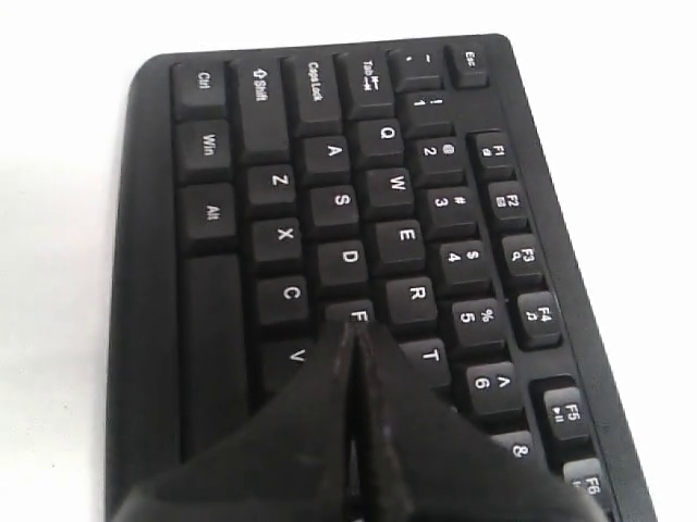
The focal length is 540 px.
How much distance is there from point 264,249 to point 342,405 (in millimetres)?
87

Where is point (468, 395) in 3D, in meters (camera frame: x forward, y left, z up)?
(0.152, -0.034, -0.044)

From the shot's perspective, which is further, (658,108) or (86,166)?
(658,108)

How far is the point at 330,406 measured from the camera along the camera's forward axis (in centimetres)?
8.0

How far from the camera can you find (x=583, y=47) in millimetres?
233

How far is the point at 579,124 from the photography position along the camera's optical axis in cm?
21.8

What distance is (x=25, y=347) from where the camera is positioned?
16.4 cm

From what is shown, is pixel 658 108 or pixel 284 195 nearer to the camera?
pixel 284 195

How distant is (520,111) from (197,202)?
0.117m

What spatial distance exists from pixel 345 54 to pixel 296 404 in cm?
14.5

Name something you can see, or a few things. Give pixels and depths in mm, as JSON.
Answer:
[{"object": "keyboard", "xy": [218, 164], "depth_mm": 171}]

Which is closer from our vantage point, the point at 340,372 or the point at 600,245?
the point at 340,372

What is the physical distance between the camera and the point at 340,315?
15.7cm

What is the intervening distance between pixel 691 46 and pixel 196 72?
213 millimetres

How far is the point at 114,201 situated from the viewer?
7.23 inches

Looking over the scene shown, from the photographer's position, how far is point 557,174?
0.685 ft

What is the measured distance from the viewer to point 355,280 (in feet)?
0.529

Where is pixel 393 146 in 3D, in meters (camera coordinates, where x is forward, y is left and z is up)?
(0.180, -0.015, 0.031)
